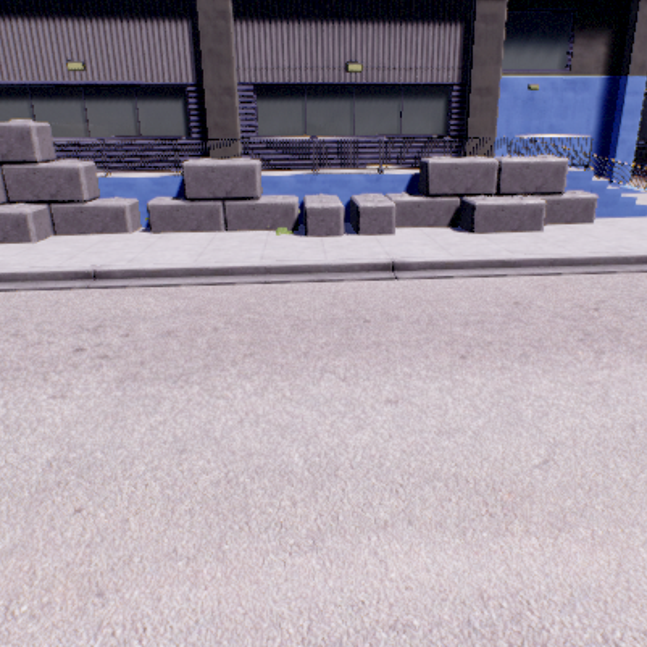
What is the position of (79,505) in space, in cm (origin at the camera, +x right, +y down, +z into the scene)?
(-196, 147, 435)

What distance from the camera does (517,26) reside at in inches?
881

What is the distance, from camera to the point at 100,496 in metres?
4.45

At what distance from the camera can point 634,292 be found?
30.5 feet

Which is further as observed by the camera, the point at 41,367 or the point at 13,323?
the point at 13,323

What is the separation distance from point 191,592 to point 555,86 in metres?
26.4

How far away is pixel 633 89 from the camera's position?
22991 millimetres

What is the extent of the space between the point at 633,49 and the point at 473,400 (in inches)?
972

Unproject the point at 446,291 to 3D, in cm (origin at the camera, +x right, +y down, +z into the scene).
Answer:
(232, -62, 957)

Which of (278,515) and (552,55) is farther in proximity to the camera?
(552,55)

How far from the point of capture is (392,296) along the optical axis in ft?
30.7

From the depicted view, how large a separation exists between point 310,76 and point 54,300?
10.1 m

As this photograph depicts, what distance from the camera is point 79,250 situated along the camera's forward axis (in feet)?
39.6

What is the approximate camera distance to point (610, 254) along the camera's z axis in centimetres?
1090

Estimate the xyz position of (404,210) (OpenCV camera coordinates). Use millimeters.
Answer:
(2258, -3147, 14051)

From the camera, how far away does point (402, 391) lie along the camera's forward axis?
6006 millimetres

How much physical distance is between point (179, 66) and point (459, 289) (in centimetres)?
1099

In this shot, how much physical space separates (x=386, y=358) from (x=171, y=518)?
3.51 metres

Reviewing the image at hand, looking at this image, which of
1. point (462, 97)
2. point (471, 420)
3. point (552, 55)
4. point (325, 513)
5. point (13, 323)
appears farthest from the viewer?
point (552, 55)

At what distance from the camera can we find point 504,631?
3.17 metres

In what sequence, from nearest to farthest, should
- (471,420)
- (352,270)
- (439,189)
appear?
(471,420)
(352,270)
(439,189)

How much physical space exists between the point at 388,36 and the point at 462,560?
1519cm

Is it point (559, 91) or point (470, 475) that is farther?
point (559, 91)
